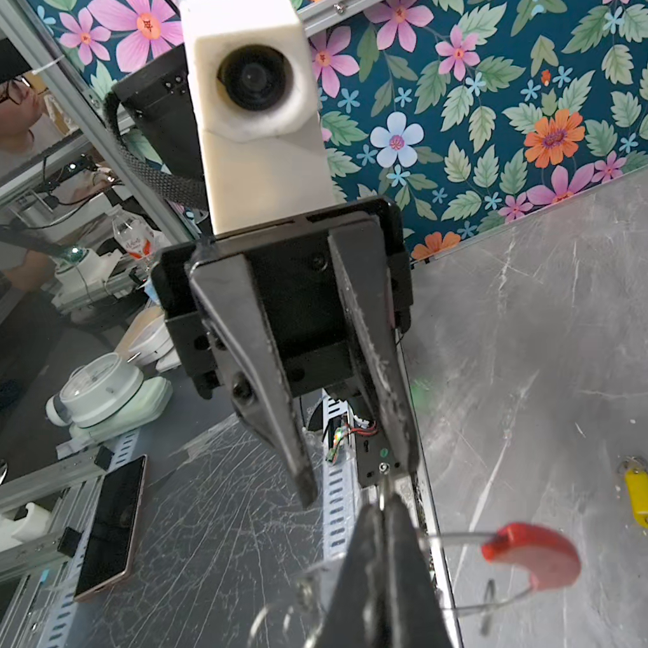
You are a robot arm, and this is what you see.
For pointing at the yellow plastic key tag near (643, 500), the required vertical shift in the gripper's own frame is down.
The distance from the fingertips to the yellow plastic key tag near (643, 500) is 398 mm.
